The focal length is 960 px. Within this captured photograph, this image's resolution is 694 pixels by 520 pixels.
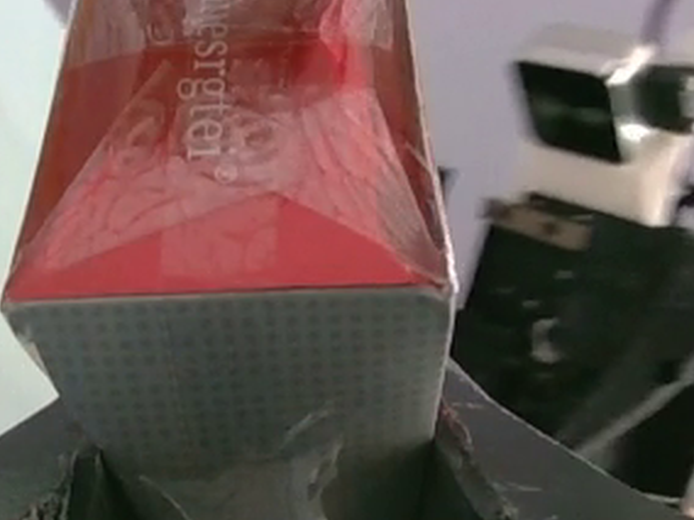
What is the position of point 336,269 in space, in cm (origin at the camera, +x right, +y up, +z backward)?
(-0.1, -0.1, -8.2)

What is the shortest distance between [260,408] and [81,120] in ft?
0.111

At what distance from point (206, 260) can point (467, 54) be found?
77.3cm

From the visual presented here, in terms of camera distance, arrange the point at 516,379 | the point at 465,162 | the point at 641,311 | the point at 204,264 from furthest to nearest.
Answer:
the point at 465,162 → the point at 516,379 → the point at 641,311 → the point at 204,264

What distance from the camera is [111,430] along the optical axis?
94mm

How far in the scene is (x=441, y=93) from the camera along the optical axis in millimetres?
842

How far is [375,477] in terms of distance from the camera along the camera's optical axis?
0.104 m

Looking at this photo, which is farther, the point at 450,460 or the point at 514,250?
the point at 514,250

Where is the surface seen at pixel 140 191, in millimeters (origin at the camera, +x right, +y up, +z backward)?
(-19, 6, -87)

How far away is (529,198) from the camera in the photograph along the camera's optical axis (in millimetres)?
351

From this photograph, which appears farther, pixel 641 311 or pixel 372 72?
pixel 641 311

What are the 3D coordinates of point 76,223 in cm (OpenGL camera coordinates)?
(-2.4, 0.3, -8.5)

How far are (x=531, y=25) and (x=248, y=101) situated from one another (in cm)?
75.6

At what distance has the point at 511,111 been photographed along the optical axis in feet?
2.763

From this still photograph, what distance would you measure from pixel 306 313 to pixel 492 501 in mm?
22

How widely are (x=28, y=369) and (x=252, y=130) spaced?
0.497 metres

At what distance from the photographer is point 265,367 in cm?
8.8

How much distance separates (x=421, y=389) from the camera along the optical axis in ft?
0.306

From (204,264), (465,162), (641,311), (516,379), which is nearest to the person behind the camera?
(204,264)

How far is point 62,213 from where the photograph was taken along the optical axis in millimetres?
86

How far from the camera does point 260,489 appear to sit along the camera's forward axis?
0.340 ft

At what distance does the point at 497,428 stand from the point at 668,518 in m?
0.027

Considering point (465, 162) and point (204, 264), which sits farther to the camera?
point (465, 162)
